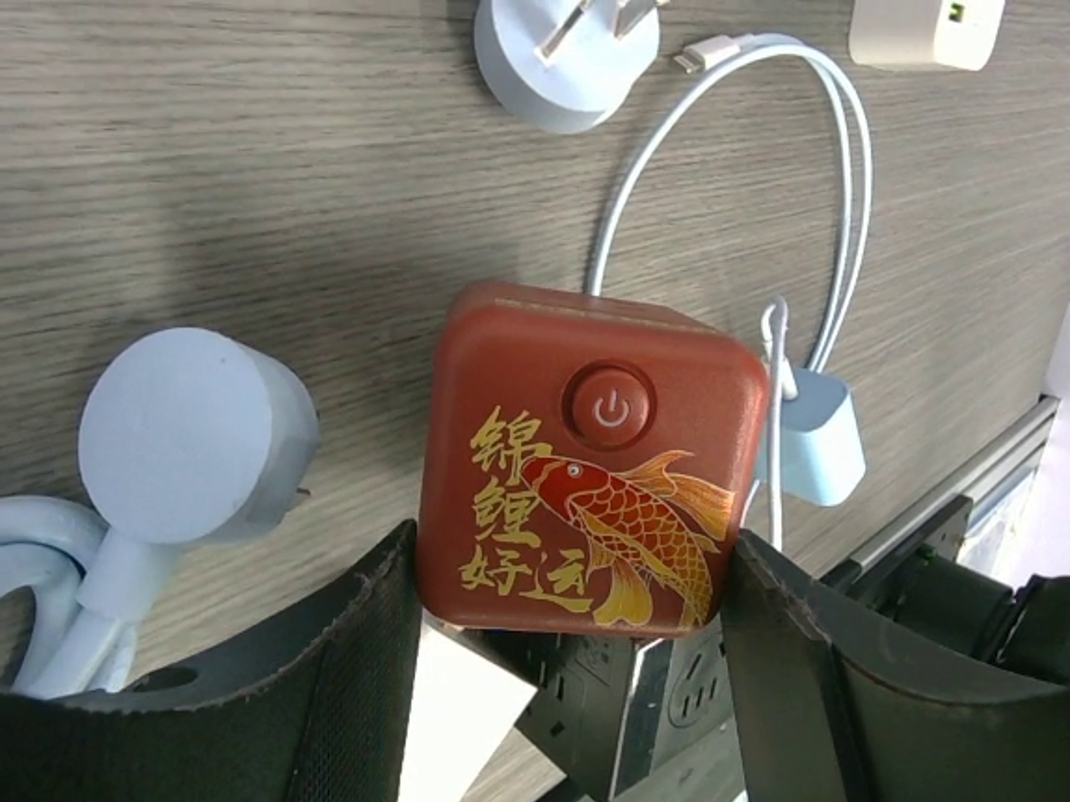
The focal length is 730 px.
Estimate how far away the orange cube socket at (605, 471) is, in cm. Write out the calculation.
Real size ≈ 5.4 cm
Opposite edges: (428, 447), (747, 491)
Size in pixels = √((747 − 428)² + (491 − 447)²) = 322 px
Distance = focal length × real size / size in pixels = 730 × 5.4 / 322 = 12.2 cm
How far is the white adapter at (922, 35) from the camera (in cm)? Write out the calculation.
Real size ≈ 5.1 cm
Opposite edges: (851, 35), (996, 35)
Size in pixels = 996 − 851 = 145 px
Distance = focal length × real size / size in pixels = 730 × 5.1 / 145 = 25.7 cm
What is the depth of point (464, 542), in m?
0.122
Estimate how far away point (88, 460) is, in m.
0.120
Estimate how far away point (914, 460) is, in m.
0.451
